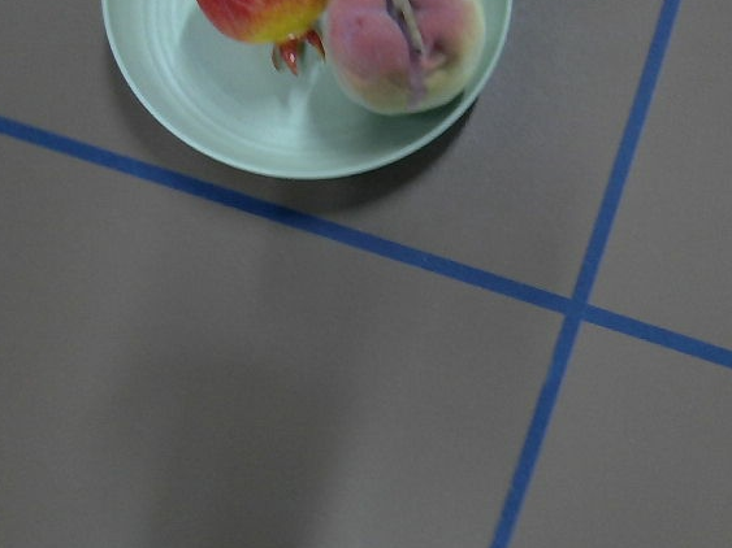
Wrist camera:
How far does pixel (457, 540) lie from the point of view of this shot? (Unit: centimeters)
Depth: 33.6 cm.
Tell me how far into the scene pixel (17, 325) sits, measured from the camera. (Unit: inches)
13.3 in, roughly.
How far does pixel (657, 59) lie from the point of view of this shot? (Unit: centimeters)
Looks like 36.9 cm.
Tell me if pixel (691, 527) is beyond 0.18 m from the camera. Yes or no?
yes
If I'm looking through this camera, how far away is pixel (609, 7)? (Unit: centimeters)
Looks like 37.2 cm.
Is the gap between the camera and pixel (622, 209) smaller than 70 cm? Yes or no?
yes
